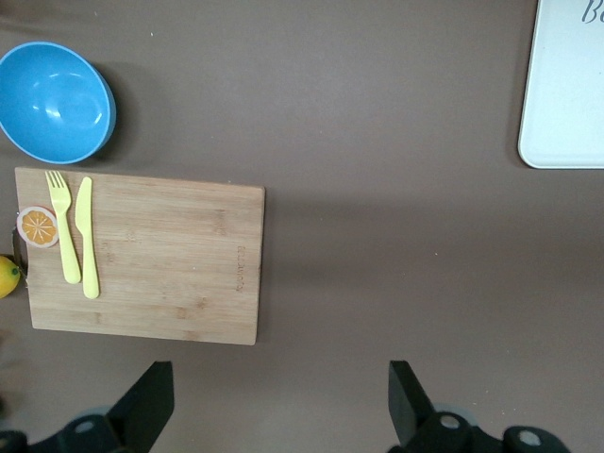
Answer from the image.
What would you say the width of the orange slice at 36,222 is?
5.4 centimeters
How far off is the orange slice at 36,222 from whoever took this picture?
48.9 centimeters
